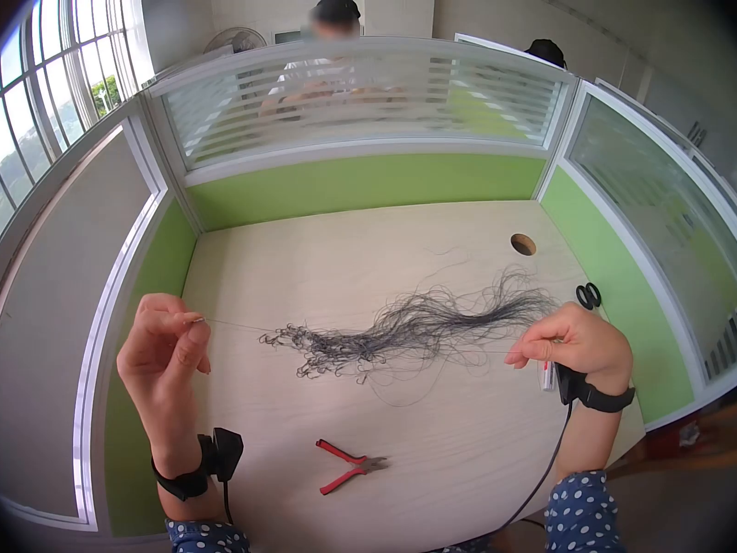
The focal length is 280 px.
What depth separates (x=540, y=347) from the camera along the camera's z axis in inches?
8.59

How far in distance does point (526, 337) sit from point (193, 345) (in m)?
0.270

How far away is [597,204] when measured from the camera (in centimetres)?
39.5

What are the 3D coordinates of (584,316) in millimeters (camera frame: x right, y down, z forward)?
(185, 34, 189)

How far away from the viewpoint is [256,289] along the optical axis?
1.458 feet

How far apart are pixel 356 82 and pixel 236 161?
27.94 inches

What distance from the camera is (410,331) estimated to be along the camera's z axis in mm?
407

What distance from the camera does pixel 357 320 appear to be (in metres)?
0.418

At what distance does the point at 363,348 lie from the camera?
0.392 m

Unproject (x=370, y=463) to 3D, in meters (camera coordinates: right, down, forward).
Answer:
(0.002, 0.232, 0.296)

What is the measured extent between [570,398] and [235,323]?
18.70 inches

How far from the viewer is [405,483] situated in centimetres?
27.2

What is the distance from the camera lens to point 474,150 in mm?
516

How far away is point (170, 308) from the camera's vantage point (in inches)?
6.12

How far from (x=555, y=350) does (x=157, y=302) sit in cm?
32.1

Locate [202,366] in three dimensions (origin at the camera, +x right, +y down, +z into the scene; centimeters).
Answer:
(-11.9, 6.4, 17.0)
